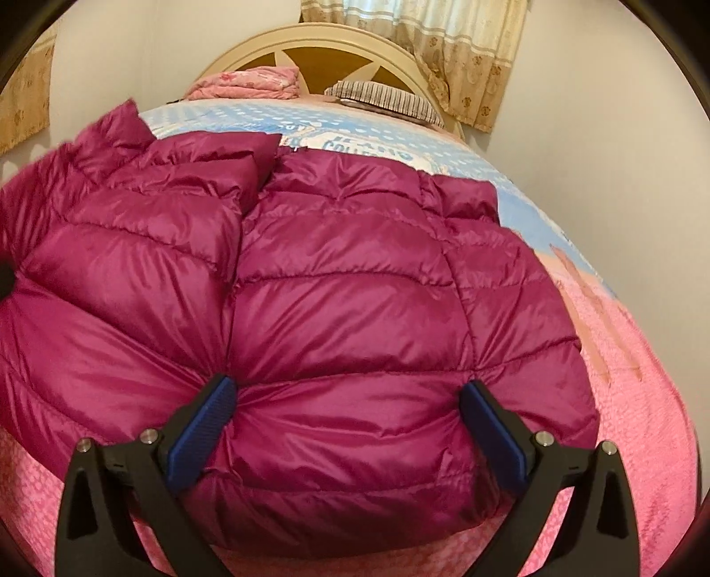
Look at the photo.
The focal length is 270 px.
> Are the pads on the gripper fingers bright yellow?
No, they're dark blue.
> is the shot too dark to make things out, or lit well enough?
Well enough lit
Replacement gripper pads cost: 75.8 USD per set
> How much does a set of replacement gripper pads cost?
A set of replacement gripper pads costs 75.8 USD.
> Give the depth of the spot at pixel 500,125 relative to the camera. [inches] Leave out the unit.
53.5
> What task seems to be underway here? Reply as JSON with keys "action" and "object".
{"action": "folding or handling", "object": "puffer jacket"}
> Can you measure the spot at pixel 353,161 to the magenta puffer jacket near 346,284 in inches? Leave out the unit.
4.7
